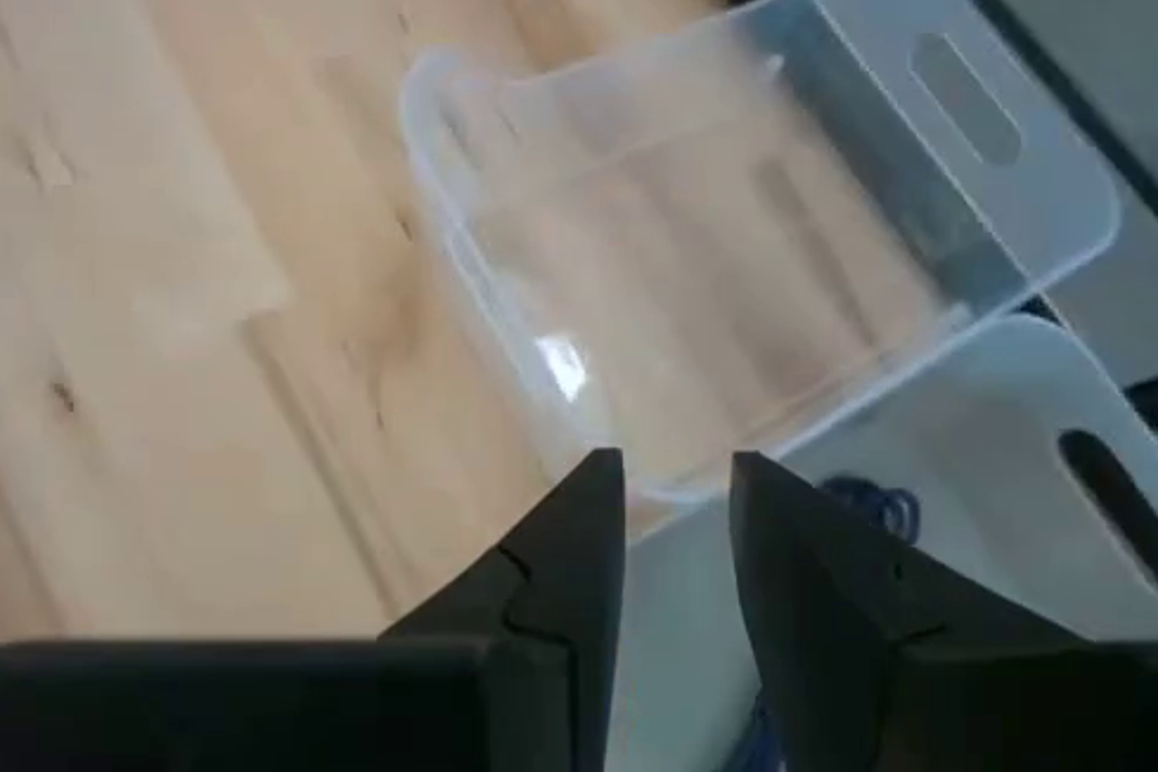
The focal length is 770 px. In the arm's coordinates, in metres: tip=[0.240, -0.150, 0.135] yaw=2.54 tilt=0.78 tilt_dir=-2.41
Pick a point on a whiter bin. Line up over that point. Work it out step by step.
Whiter bin: pixel (1005, 560)
Where the gripper would land: (534, 580)
Offset right in the image ≈ 0.172 m
Offset up in the image ≈ 0.010 m
Image right, in the arm's axes = (cos(yaw), sin(yaw)) = (cos(2.54), sin(2.54)) = (-0.824, 0.566)
Image up, in the arm's axes = (-sin(yaw), cos(yaw)) = (-0.566, -0.824)
Move = offset right · image right + offset up · image up = 0.172 · (-0.824, 0.566) + 0.010 · (-0.566, -0.824) = (-0.147, 0.089) m
Goal = tip + move = (0.240, -0.150) + (-0.147, 0.089) = (0.093, -0.061) m
Length of the move = √((-0.147)² + 0.089²) = 0.172 m
Lined up before moving (within 0.02 m)? 0.172 ≥ 0.02, so no
